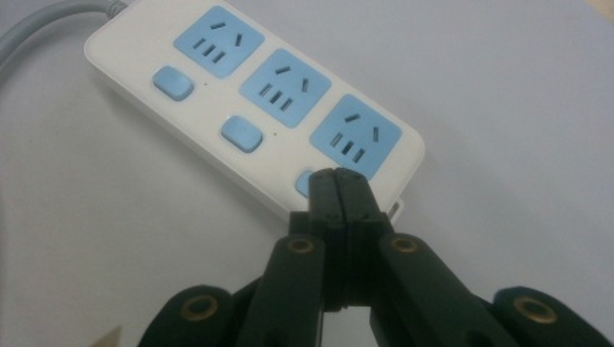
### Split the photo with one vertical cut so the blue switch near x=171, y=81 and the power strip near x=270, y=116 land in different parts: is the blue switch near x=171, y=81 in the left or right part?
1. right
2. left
2.

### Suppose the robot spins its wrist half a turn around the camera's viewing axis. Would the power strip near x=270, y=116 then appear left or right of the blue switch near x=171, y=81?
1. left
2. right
1.

